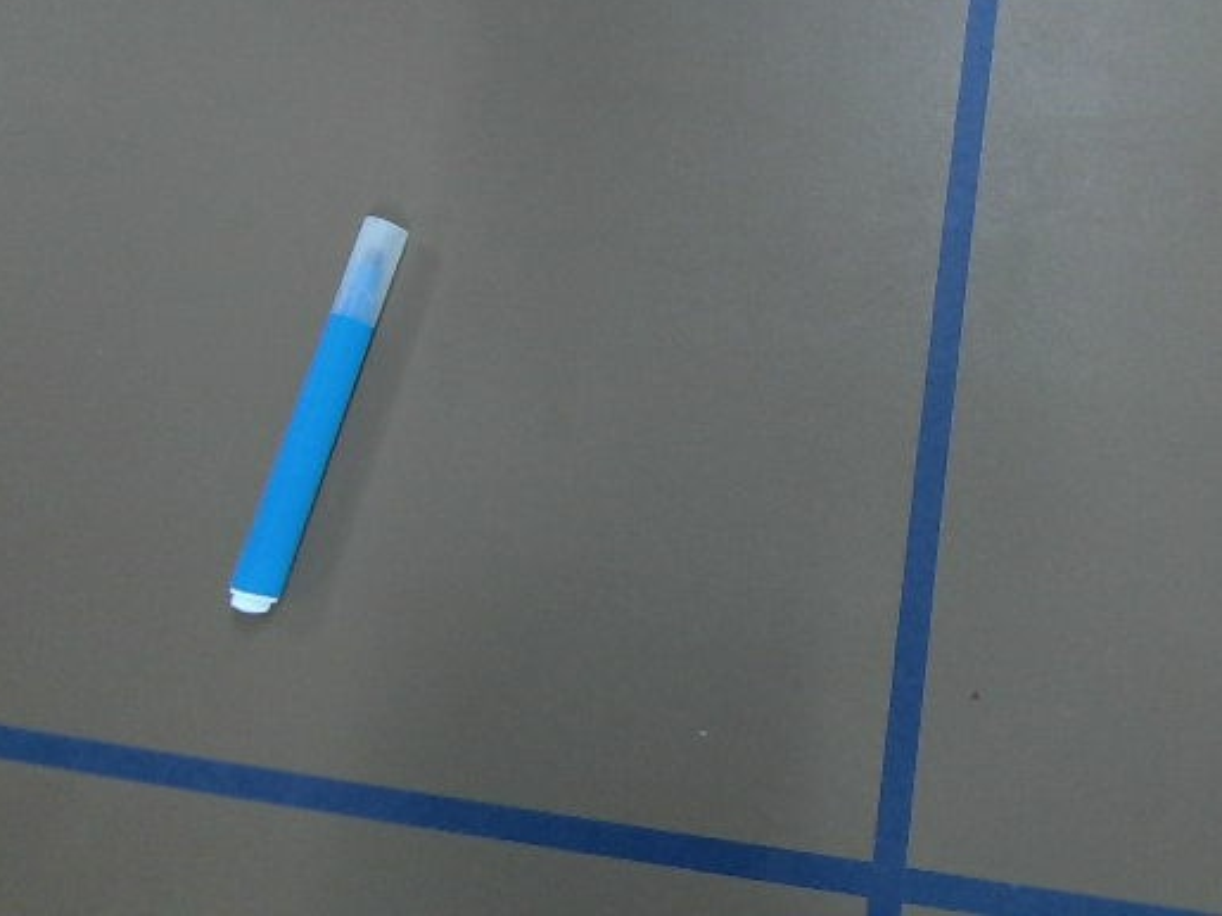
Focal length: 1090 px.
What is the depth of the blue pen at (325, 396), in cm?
35.1
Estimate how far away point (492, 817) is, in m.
0.34
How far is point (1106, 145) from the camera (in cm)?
37.9
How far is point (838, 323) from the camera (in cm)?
36.8
